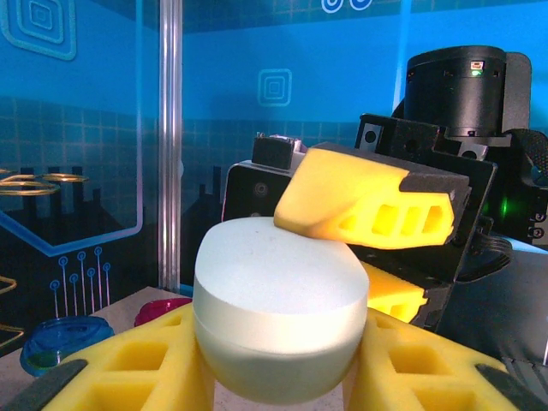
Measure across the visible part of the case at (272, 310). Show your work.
True size: about 3.9 cm
Edges: (193, 302), (365, 320)
Size in the image = sqrt((365 - 193)^2 + (320 - 302)^2) = 173 px
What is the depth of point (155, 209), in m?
0.802
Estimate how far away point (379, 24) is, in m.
0.604
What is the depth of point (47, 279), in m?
0.577
